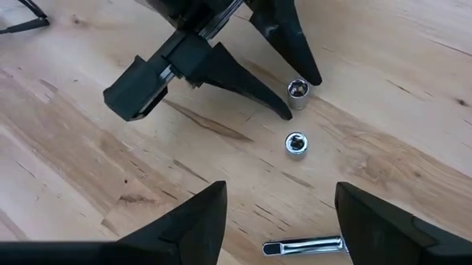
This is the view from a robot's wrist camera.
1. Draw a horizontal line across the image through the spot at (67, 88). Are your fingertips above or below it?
Below.
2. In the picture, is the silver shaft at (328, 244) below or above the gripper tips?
Below.
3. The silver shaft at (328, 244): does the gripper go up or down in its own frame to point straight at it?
Down.
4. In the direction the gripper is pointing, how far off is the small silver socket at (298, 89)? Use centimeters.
Approx. 10 centimeters.
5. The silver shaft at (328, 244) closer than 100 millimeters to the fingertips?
Yes.
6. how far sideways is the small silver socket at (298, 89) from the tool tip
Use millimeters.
20 millimeters to the right.
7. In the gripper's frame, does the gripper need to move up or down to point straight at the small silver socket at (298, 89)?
Up.
